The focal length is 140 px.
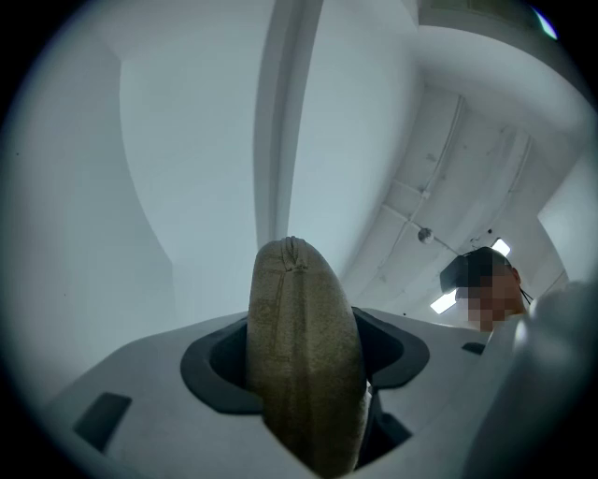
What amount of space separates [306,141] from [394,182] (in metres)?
1.675

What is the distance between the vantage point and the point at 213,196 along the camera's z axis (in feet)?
2.179

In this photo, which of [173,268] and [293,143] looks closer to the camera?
[293,143]

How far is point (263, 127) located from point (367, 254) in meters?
2.530

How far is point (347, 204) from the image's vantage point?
124.9 centimetres

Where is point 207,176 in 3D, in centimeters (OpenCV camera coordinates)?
(-47.1, -30.9, 58.3)

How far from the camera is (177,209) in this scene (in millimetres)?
569

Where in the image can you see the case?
[305, 366]

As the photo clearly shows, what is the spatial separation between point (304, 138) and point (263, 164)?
267 millimetres

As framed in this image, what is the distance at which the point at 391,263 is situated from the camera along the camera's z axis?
222.8cm

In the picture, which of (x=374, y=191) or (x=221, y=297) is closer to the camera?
(x=221, y=297)

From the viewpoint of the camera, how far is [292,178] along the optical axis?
2.362 ft

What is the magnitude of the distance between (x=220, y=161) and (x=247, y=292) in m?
1.309

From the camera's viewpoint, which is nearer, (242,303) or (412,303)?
(242,303)

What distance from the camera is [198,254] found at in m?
0.805

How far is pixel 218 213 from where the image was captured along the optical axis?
738 millimetres

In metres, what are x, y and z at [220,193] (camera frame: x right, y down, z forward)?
(-0.451, -0.248, 0.675)

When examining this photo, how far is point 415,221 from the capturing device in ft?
5.522
